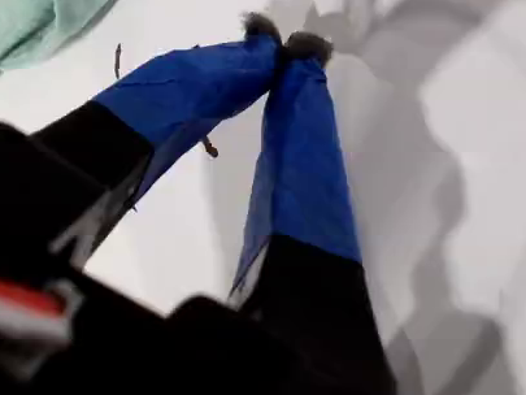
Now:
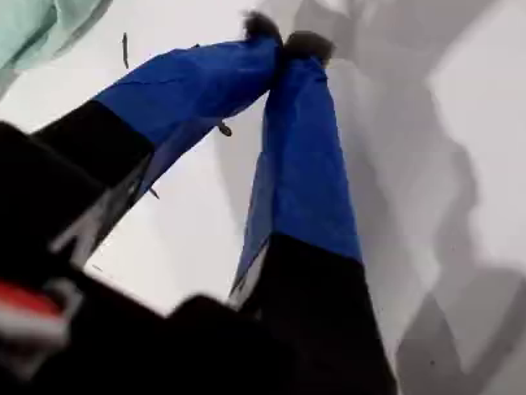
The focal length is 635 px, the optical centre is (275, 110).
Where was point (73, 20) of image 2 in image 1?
[69, 26]
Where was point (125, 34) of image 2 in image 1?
[119, 45]
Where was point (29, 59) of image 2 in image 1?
[16, 59]
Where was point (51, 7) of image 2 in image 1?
[48, 10]
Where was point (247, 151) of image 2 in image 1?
[233, 173]
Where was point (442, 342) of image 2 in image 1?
[407, 374]
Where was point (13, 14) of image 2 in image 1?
[7, 13]
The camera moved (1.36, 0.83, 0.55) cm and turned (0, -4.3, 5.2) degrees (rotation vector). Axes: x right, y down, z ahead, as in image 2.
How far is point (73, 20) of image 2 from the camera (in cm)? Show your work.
Same point in image 1: (69, 26)
Lens distortion: small
With the camera's turn undone = (69, 26) rotated by (0, 4.3, -5.2) degrees = (114, 44)
Disparity in x = 114 - 73 = 41 px
Pixels from centre = 114 - 275 = -161 px
Depth = (focal length * move right - pixels from centre * move ahead) / disparity = (635 * 1.36 - (-161) * 0.55) / 41 = (863.6 - (-88.55)) / 41 = 952.15 / 41 = 23.2 cm
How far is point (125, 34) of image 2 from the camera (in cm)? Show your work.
Same point in image 1: (119, 45)
Lens distortion: small
With the camera's turn undone = (119, 45) rotated by (0, 4.3, -5.2) degrees = (164, 58)
Disparity in x = 164 - 125 = 39 px
Pixels from centre = 164 - 275 = -111 px
Depth = (focal length * move right - pixels from centre * move ahead) / disparity = (635 * 1.36 - (-111) * 0.55) / 39 = (863.6 - (-61.05)) / 39 = 924.65 / 39 = 23.7 cm
